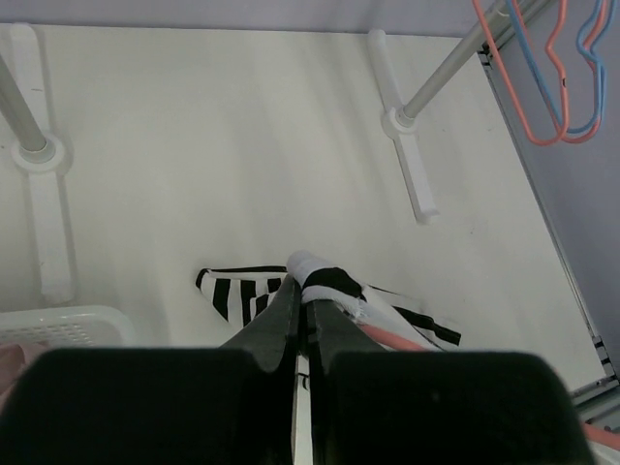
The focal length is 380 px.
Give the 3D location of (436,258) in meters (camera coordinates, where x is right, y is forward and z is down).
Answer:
(0.204, 0.616, 0.036)

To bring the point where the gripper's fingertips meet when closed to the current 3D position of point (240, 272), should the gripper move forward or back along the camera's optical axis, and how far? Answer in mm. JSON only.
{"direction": "forward", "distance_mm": 360}

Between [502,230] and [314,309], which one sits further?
[502,230]

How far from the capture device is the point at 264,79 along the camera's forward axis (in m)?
0.613

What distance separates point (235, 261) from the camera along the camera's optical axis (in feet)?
1.683

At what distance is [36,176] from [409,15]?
26.14 inches

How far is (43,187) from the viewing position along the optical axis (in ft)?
1.473

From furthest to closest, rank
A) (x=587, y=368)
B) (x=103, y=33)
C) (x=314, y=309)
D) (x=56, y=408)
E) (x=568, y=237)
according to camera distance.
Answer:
1. (x=568, y=237)
2. (x=587, y=368)
3. (x=103, y=33)
4. (x=314, y=309)
5. (x=56, y=408)

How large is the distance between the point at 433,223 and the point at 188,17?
1.671ft

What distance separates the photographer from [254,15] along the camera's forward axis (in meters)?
0.606

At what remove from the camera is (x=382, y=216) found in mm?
606

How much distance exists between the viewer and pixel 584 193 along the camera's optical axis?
71.6 centimetres

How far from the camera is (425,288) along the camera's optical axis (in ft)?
1.945

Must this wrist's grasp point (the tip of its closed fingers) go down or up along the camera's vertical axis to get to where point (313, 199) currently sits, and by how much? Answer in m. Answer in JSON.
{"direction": "up", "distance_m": 0.076}

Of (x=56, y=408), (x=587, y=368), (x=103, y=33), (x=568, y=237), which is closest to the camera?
(x=56, y=408)

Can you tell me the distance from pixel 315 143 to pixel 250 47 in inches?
7.74

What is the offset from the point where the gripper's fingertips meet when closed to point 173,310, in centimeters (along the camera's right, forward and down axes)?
(-17.0, 32.2, 7.4)

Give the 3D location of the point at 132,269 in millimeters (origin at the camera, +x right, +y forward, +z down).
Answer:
(-224, 470, 42)

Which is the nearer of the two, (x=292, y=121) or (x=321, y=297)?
(x=321, y=297)

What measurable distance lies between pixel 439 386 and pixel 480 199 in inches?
28.34

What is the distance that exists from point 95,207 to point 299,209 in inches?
10.72

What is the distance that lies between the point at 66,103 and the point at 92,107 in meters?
0.032

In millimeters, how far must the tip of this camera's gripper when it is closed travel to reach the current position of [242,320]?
367

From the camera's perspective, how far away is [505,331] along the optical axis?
2.021ft

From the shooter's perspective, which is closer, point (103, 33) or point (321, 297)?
point (321, 297)

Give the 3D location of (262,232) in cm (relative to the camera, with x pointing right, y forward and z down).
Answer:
(-7.0, 53.6, -0.4)

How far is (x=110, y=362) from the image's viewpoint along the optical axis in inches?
1.31
